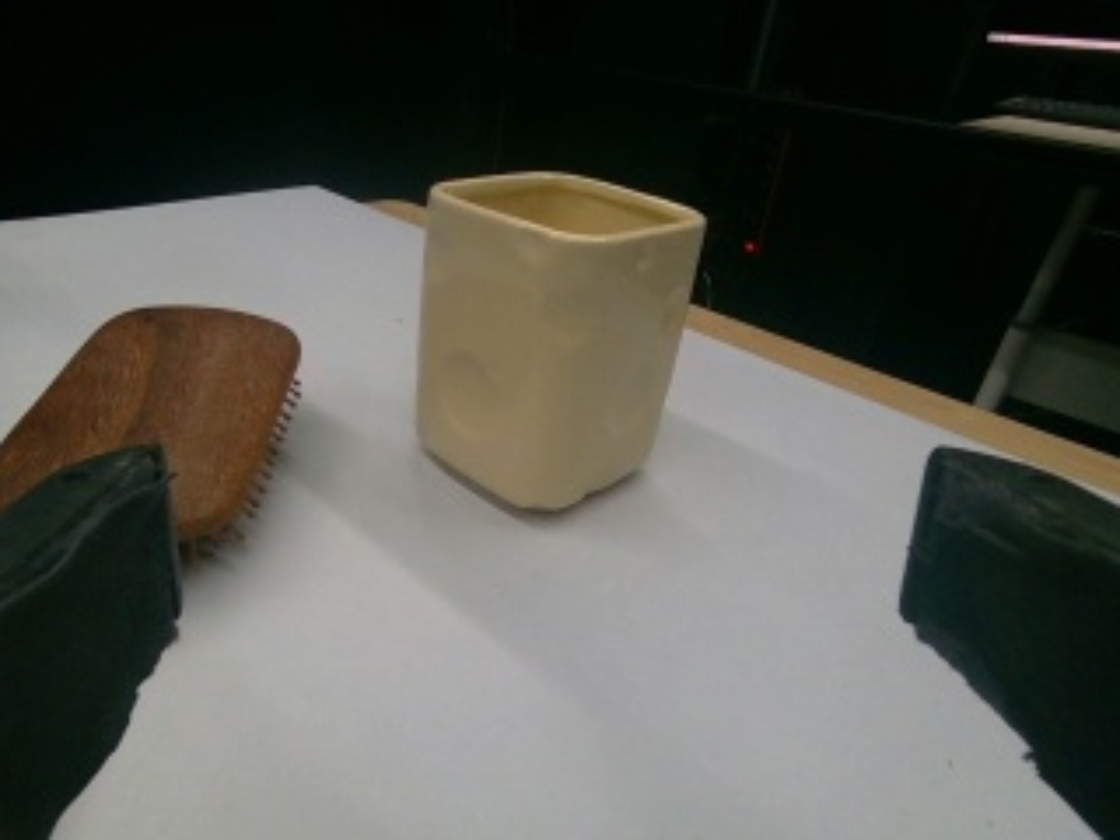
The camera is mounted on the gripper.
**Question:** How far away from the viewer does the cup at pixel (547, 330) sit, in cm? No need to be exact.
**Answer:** 25 cm.

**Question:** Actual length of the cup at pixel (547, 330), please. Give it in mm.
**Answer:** 138 mm.

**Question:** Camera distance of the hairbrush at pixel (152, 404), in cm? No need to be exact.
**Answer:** 25 cm.

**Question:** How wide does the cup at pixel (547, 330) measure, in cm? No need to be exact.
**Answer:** 10 cm.

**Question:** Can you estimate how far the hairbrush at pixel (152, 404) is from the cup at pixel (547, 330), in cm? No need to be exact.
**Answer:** 13 cm.

